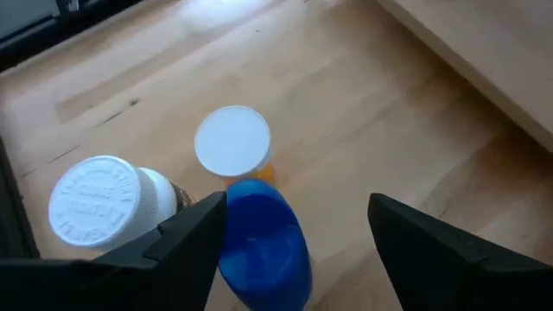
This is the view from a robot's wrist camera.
- In 'the blue-capped bottle at pixel (263, 246) is ___ the camera than the white-capped orange bottle at pixel (233, 142)', which phrase, closer to or farther from, would make the sentence right?
= closer to
- If a flashlight at the white-capped orange bottle at pixel (233, 142) were aimed straight at the white bottle at pixel (99, 199), which way across the photo would its beam point, left or right?
= left
- Mirror this picture across its vertical midline: is the white bottle at pixel (99, 199) now right or left of centre?
= right
